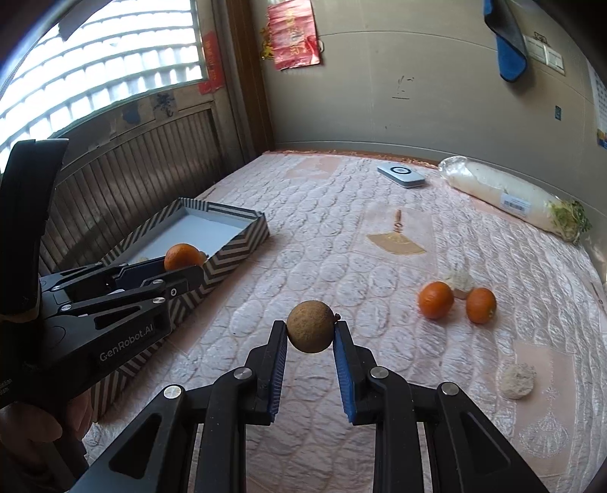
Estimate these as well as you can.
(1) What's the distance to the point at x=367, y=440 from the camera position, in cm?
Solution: Close to 12.5 centimeters.
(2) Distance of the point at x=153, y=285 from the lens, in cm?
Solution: Depth: 11.7 centimeters.
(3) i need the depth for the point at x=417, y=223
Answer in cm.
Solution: It's about 29.7 centimeters away.
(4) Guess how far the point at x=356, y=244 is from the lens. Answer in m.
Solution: The point at x=356, y=244 sits about 0.277 meters away.
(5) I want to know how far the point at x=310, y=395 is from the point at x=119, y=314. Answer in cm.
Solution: I get 13.8 centimeters.
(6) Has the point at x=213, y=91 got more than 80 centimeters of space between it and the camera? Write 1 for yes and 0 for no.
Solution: 0
